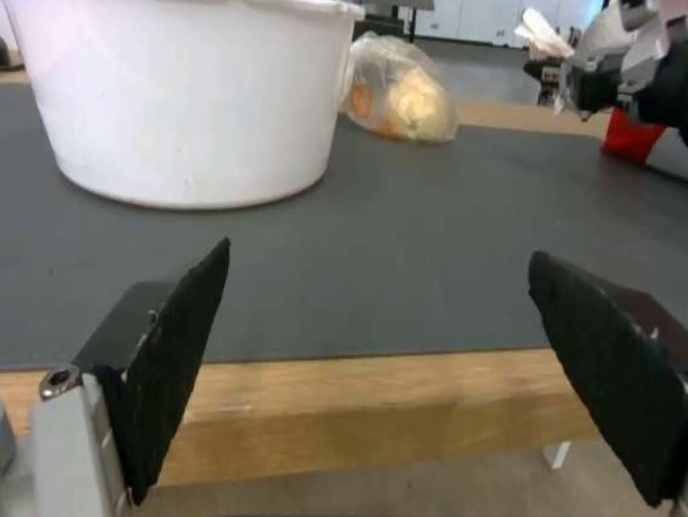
Q: The bowl at (179,93) — depth? (Unit: cm) A rough figure will do. Leave out the unit.
A: 20
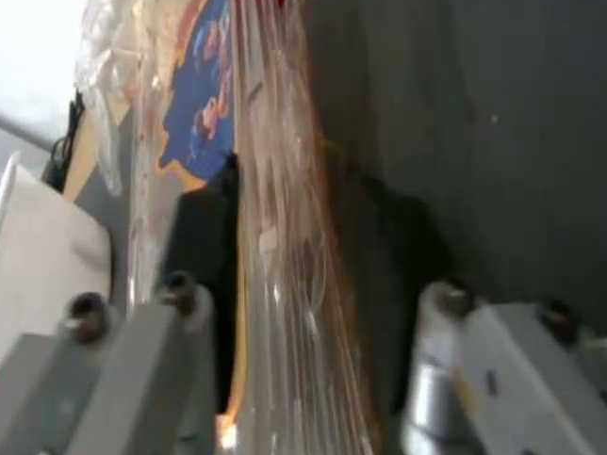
Q: The tray at (271,166) — depth? (Unit: cm) A rough figure will do. Leave out the unit.
A: 12
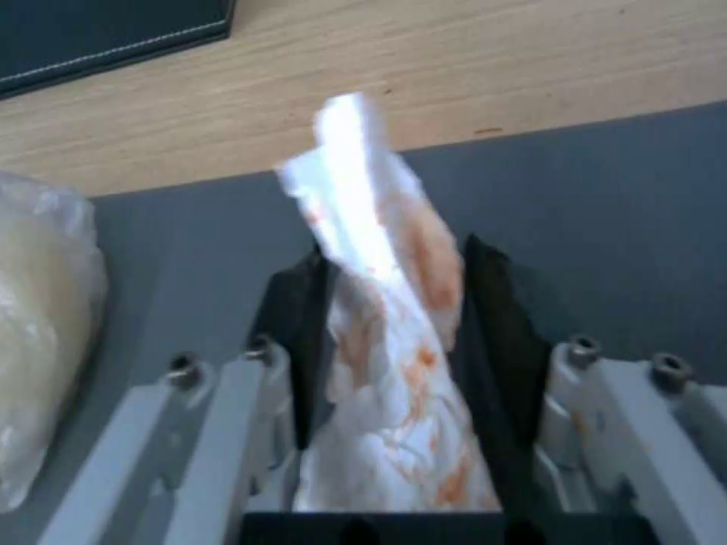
Q: Pixel (195,495) — depth? (Unit: cm) A rough figure will do. Leave out the unit.
A: 6
